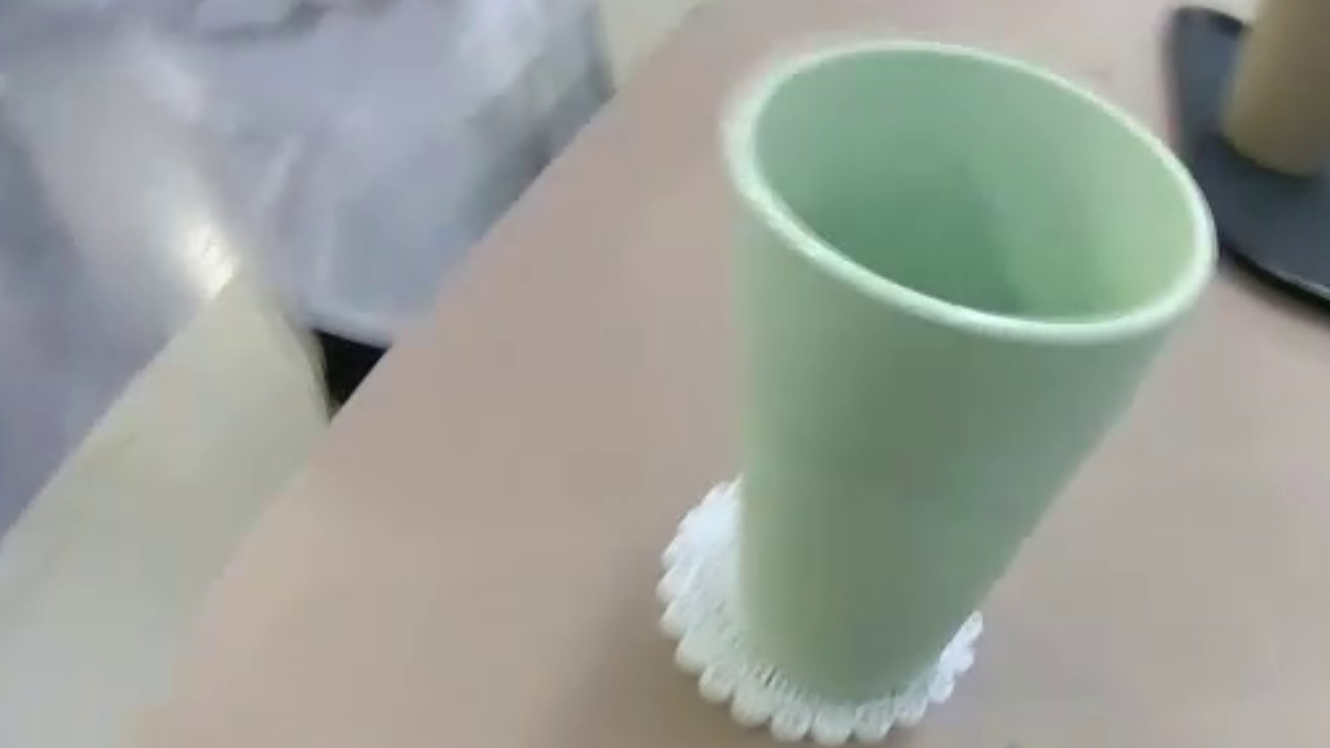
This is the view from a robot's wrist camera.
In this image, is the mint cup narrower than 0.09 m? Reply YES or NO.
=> YES
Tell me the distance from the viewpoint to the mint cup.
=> ~0.135 m
